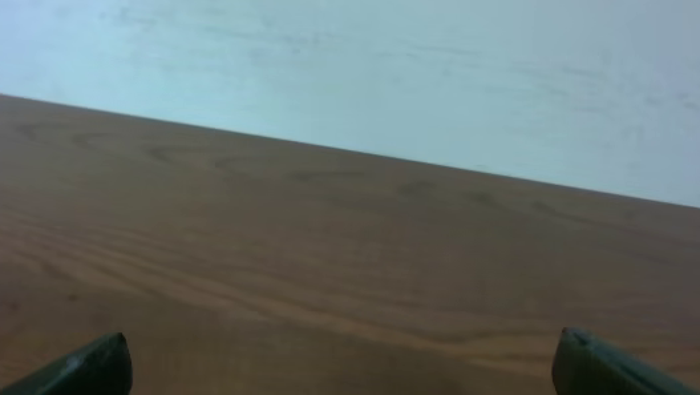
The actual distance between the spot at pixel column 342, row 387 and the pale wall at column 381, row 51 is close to 16 inches.
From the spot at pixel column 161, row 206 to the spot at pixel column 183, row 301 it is 6 inches.
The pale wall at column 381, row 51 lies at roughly 21 inches from the camera.
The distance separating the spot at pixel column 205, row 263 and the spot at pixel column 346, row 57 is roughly 13 inches.
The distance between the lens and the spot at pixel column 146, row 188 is 18 inches.
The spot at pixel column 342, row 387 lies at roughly 11 inches from the camera.
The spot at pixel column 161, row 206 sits 17 inches from the camera.
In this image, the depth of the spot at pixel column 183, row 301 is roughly 13 inches.
